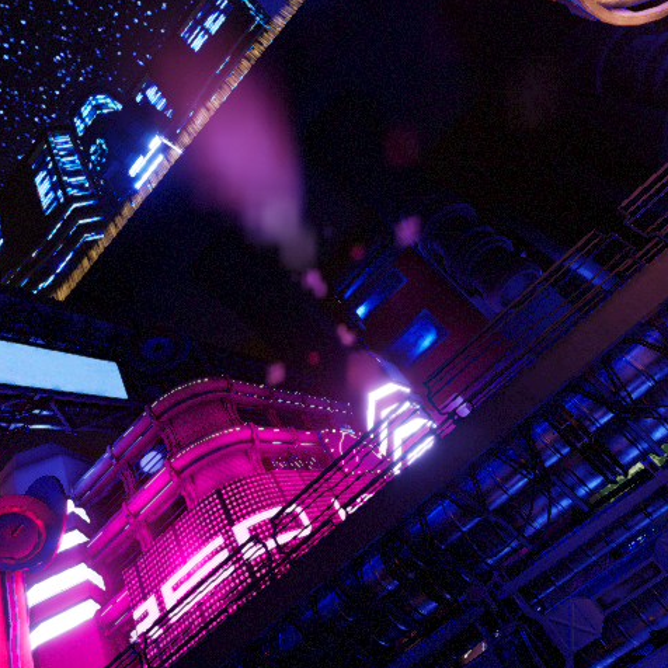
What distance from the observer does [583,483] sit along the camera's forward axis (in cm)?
1012

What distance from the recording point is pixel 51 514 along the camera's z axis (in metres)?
25.3

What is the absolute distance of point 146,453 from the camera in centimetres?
3365

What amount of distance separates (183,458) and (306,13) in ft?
189

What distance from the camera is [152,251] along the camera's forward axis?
208ft

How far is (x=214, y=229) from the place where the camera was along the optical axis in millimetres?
62904

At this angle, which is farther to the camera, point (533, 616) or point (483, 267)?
point (483, 267)

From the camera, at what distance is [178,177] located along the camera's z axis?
63322 mm

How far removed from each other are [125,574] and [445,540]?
2599 cm

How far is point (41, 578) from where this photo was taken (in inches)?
1235

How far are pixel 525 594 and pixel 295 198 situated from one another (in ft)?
205

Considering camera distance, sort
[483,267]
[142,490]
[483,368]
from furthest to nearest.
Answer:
1. [483,368]
2. [483,267]
3. [142,490]

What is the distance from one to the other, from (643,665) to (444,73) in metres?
71.3

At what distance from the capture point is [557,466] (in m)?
10.3

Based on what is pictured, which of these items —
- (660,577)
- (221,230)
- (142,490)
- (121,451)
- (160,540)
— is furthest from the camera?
(221,230)

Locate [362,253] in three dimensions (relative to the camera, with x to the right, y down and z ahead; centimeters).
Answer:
(443, -1264, 6891)

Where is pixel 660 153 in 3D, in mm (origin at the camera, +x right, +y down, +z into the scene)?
(34928, -19416, 47314)

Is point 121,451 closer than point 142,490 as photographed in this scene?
No

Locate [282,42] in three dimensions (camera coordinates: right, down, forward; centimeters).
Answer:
(-687, -3907, 5821)

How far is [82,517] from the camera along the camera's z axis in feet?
115

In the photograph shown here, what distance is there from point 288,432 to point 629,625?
2877cm

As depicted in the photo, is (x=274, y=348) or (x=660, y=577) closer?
(x=660, y=577)

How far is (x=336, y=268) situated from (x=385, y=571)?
6974 cm
